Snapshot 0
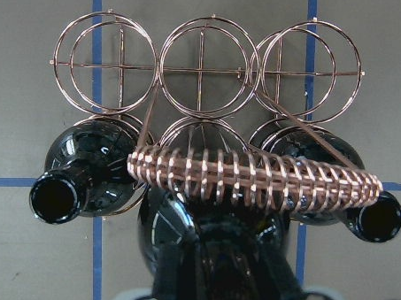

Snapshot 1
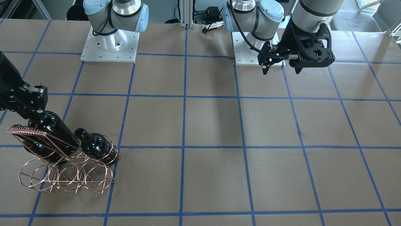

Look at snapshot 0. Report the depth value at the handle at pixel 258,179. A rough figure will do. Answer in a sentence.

I'd say 15 cm.

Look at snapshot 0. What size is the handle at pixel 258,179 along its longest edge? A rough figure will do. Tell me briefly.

9 cm end to end.

